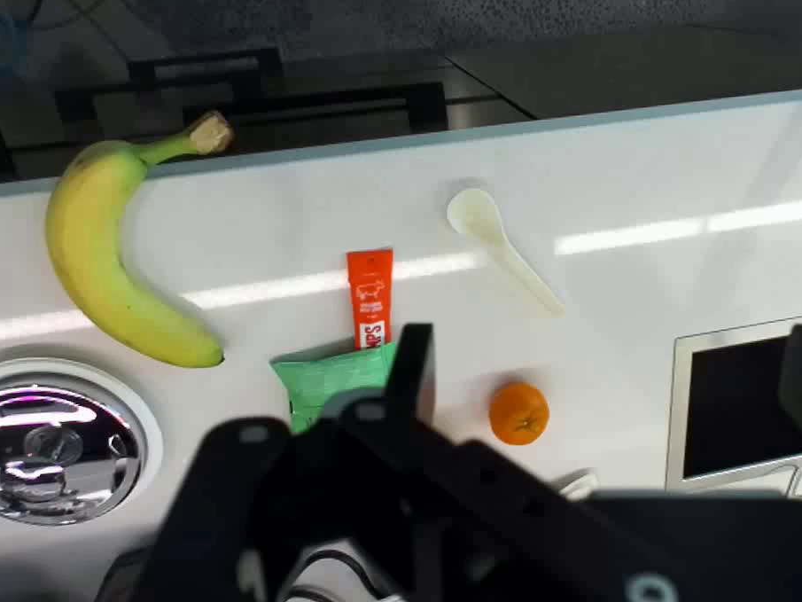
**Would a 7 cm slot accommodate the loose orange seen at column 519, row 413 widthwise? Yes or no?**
Yes.

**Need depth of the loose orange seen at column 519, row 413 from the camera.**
It's roughly 55.8 cm from the lens.

